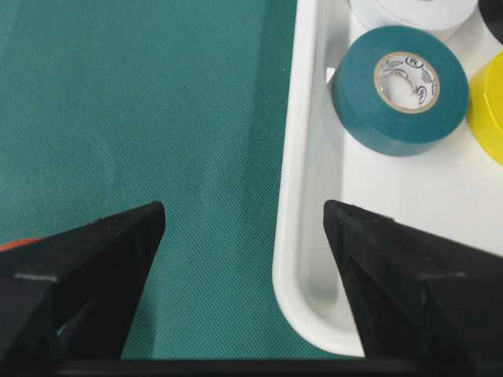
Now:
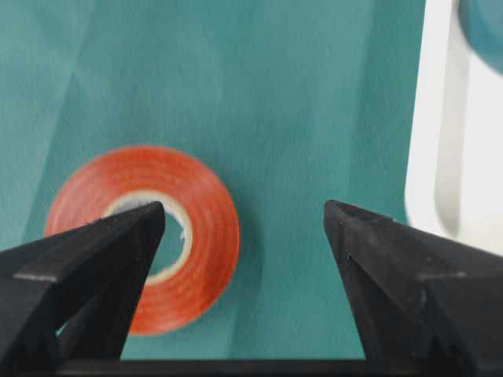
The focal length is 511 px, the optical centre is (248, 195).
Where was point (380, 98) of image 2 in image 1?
[262, 177]
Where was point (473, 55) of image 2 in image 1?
[346, 131]
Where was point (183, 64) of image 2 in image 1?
[76, 152]
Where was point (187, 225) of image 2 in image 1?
hidden
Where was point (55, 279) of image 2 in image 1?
on the gripper
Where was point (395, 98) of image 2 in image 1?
[276, 176]
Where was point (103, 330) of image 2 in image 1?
on the gripper
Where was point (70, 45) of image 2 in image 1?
out of view
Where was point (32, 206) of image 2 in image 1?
out of view
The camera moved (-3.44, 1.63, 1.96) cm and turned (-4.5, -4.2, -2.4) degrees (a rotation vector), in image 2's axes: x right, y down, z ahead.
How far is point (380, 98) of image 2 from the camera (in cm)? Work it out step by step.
In image 1: (262, 177)
Lens distortion: small
Corrected for the turn = (262, 177) rotated by (4.5, 4.2, 2.4) degrees = (301, 138)
Shift in x = 301 - 380 = -79 px
Pixels from centre = 301 - 248 = 53 px
Depth = (focal length * move right - pixels from centre * move ahead) / shift = (511 * (-3.44) - 53 * 1.96) / (-79) = (-1757.84 - 103.88) / (-79) = -1861.72 / (-79) = 23.6 cm
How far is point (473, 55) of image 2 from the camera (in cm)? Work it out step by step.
In image 1: (346, 131)
Lens distortion: small
Corrected for the turn = (346, 131) rotated by (4.5, 4.2, 2.4) degrees = (391, 93)
Shift in x = 391 - 473 = -82 px
Pixels from centre = 391 - 248 = 143 px
Depth = (focal length * move right - pixels from centre * move ahead) / shift = (511 * (-3.44) - 143 * 1.96) / (-82) = (-1757.84 - 280.28) / (-82) = -2038.12 / (-82) = 24.9 cm
